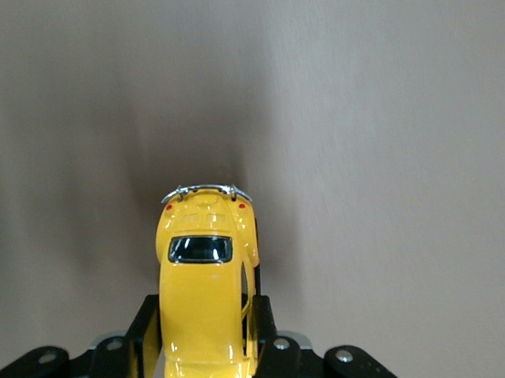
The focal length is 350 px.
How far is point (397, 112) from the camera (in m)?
0.170
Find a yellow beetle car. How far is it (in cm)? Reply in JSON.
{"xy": [206, 246], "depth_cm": 14.3}
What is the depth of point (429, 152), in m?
0.174
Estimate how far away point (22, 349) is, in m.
0.200
